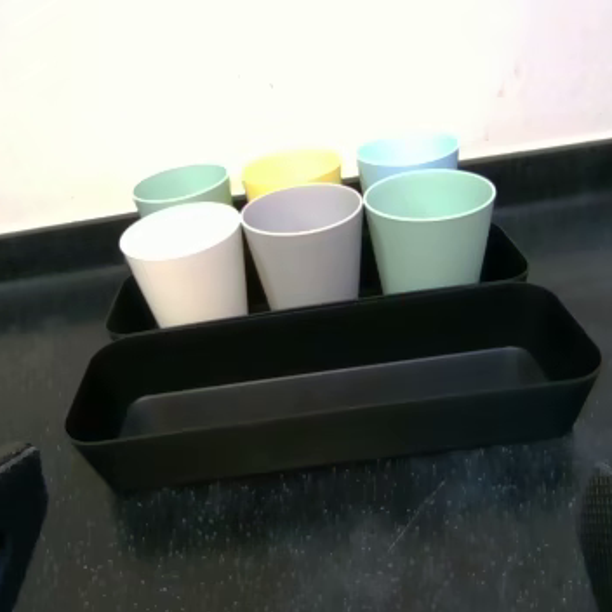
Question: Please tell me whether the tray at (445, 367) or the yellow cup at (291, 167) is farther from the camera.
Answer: That's the yellow cup.

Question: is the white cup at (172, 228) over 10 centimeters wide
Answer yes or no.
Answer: no

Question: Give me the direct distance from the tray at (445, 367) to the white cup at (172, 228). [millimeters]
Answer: Around 190 millimeters.

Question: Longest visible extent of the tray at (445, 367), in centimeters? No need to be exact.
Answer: Around 26 centimeters, longest side.

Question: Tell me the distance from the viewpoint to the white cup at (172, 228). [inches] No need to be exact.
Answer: Its depth is about 14 inches.

